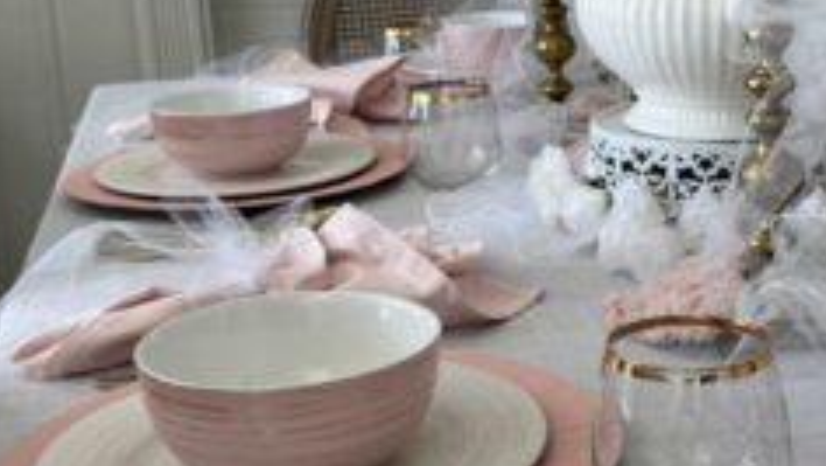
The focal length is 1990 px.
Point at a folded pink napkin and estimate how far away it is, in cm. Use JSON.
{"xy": [299, 268], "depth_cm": 129.9}
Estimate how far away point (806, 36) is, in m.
1.11
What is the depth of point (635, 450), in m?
0.94
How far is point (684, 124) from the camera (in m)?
1.47
